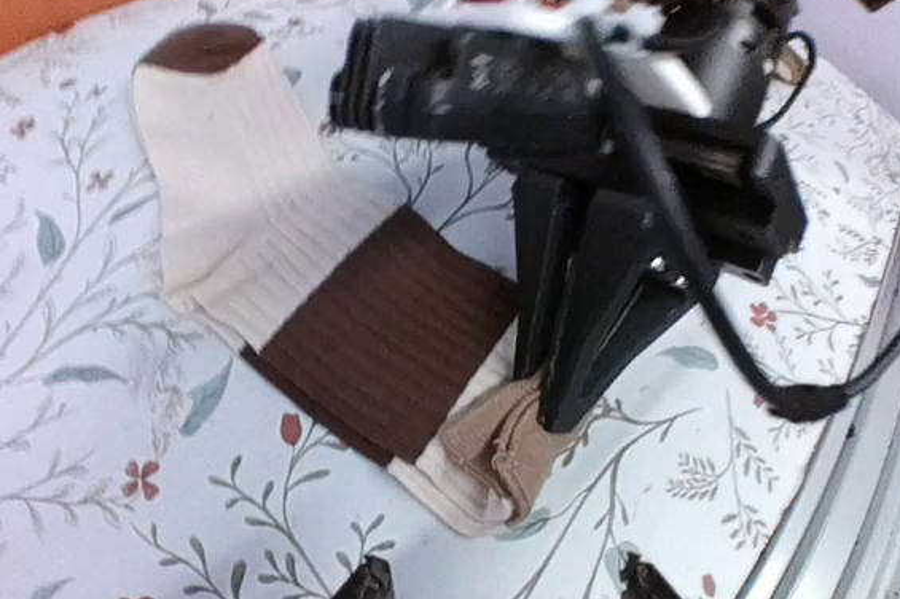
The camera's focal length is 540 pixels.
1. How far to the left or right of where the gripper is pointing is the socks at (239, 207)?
Probably 0.111 m to the left.
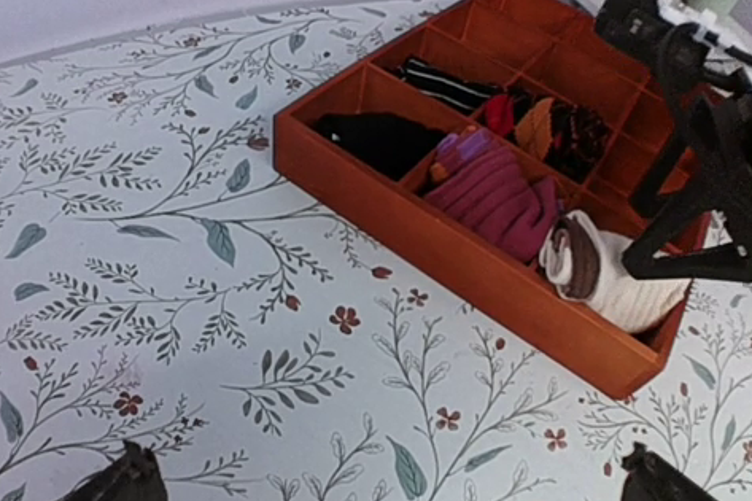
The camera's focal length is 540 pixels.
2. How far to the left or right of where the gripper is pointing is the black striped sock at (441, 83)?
Probably 0.038 m to the right.
